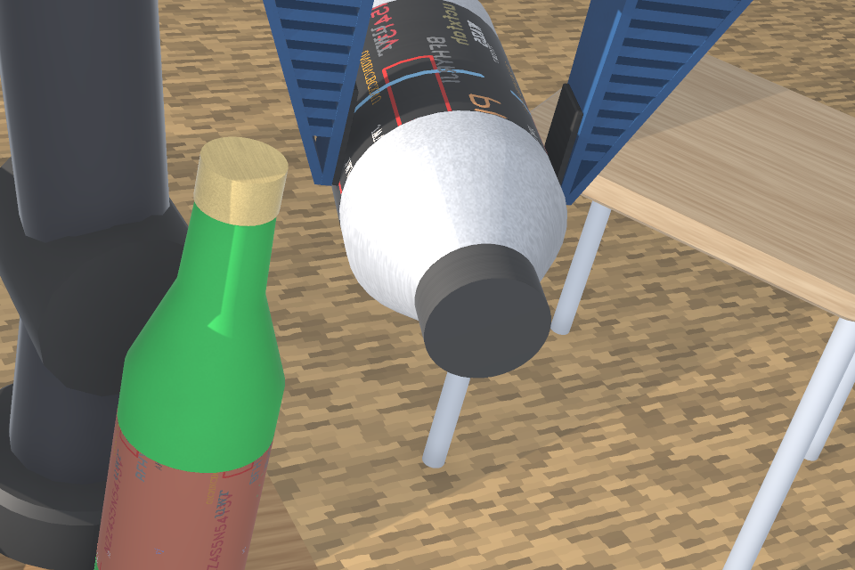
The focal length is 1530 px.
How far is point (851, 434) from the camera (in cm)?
212.1
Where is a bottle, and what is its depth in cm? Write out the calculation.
Position in the image: (202, 382)
Edge pixels: (130, 347), (282, 370)
Size in the image = √((282 − 130)² + (370 − 347)²) = 154 px
Actual size ≈ 5.6 cm
Distance = focal length × actual size / size in the image = 1530 × 5.6 / 154 = 55.6 cm
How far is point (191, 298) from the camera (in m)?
0.537
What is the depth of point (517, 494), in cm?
185.7
